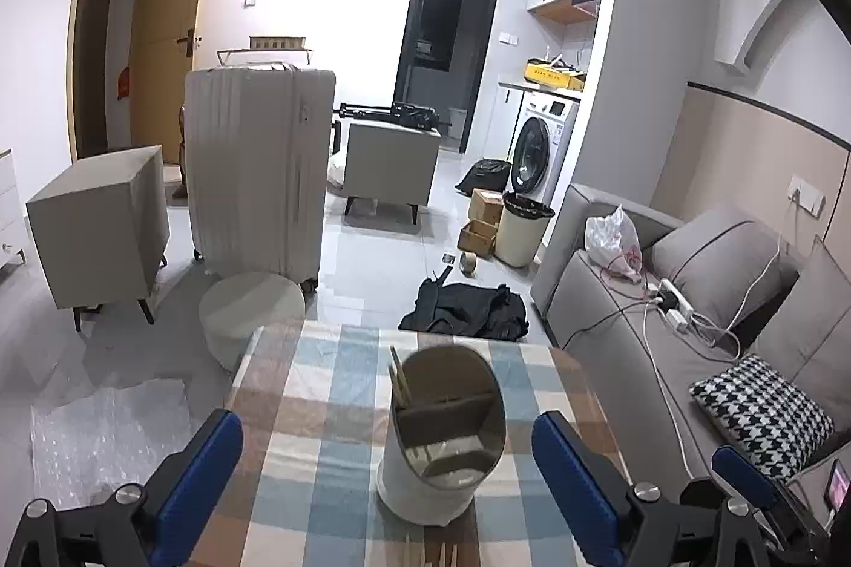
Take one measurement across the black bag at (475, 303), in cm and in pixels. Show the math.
Actual size: about 36.0 cm
Opposite edges: (417, 297), (525, 309)
Size in the image = sqrt((525 - 417)^2 + (309 - 297)^2) = 109 px
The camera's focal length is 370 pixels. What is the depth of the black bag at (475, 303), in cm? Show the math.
Depth = focal length * actual size / size in the image = 370 * 36.0 / 109 = 122.2 cm
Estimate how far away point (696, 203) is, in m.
1.173
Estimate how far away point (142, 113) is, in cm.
216.2
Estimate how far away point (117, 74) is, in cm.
201.2
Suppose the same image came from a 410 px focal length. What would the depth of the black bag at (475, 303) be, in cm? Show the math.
Depth = focal length * actual size / size in the image = 410 * 36.0 / 109 = 135.4 cm
